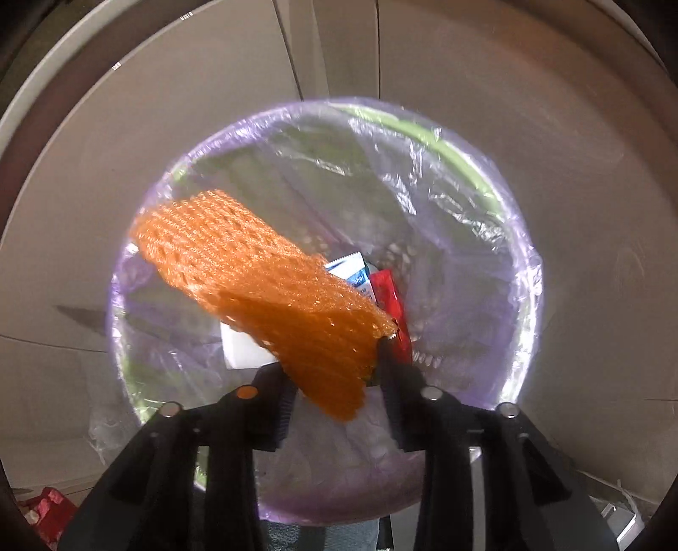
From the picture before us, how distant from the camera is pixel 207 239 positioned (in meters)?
0.100

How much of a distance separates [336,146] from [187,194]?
0.114 meters

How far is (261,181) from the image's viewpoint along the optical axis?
0.630 feet

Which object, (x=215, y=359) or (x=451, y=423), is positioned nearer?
(x=451, y=423)

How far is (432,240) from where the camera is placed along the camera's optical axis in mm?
149

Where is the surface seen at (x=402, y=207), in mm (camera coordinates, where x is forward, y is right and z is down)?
(143, 37, -41)

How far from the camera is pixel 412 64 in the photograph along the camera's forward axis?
0.142 meters

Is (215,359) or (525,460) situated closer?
(525,460)

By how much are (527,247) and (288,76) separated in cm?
25.8

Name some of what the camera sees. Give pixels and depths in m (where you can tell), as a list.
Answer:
- orange foam net (263, 293)
- lined bin (523, 271): 0.108 m

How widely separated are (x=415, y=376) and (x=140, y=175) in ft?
0.824

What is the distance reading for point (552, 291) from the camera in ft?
0.603

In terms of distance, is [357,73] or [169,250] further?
[357,73]

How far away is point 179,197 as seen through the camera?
0.522 feet

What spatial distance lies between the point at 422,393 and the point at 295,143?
17.0 centimetres

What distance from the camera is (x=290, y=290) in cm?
10.2

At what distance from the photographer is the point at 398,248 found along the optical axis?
22.8 cm

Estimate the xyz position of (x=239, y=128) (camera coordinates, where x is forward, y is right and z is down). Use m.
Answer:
(0.156, -0.072, -0.109)
